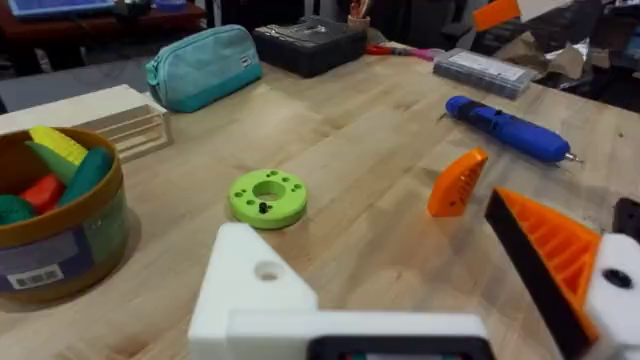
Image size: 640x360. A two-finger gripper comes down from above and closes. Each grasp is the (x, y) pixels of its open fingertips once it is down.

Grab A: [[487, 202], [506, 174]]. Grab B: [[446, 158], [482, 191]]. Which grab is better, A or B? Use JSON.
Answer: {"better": "B", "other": "misses"}

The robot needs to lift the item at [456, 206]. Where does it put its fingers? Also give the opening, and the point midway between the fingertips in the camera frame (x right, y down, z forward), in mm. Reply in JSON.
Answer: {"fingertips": [[430, 174], [495, 177]], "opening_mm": 76, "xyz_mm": [164, -9, 410]}

